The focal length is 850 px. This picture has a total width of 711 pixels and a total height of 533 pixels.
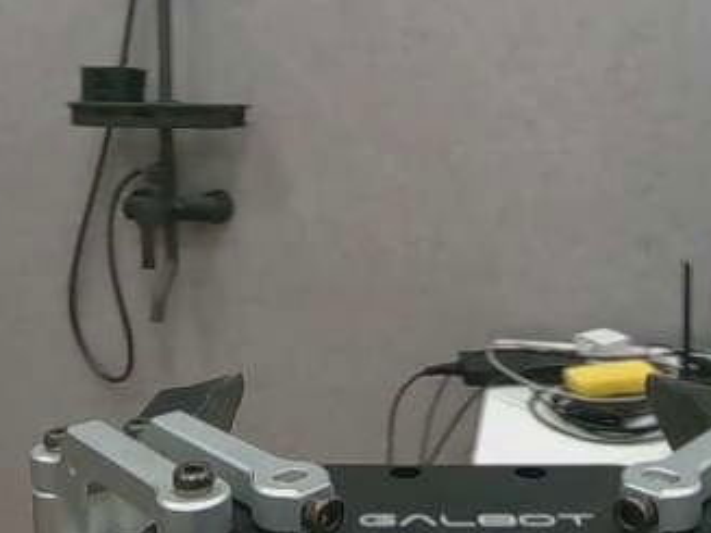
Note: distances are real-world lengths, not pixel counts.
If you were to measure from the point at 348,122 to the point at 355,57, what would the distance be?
0.110 m

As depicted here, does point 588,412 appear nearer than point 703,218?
Yes

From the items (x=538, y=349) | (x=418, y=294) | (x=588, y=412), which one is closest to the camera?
(x=588, y=412)

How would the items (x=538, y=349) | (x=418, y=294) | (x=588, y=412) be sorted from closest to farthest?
(x=588, y=412) → (x=538, y=349) → (x=418, y=294)

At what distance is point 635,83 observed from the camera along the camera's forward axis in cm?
132.8

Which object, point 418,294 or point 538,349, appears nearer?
point 538,349

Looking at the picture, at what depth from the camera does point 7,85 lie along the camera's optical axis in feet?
5.140

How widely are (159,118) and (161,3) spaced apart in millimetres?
201

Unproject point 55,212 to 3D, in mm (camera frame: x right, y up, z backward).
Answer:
(-546, 102, -1599)

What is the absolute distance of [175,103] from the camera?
1.383 m

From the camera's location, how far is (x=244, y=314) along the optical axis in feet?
5.119

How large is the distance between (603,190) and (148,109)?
29.43 inches

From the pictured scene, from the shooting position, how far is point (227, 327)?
1.573m

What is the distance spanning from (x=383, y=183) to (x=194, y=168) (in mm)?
340

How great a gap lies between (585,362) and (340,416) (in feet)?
1.675

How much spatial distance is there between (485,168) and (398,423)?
0.474 metres

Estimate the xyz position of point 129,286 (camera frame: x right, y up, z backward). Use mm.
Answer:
(-408, -33, -1597)

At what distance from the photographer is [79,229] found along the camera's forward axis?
5.233 ft

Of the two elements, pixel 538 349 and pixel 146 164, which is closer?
pixel 538 349

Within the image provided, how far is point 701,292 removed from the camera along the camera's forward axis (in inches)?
54.12

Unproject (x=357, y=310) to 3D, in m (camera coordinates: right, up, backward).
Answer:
(0.007, -0.074, -1.511)

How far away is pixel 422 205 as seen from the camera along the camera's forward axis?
1.447 meters

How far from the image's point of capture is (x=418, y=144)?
1.427 metres
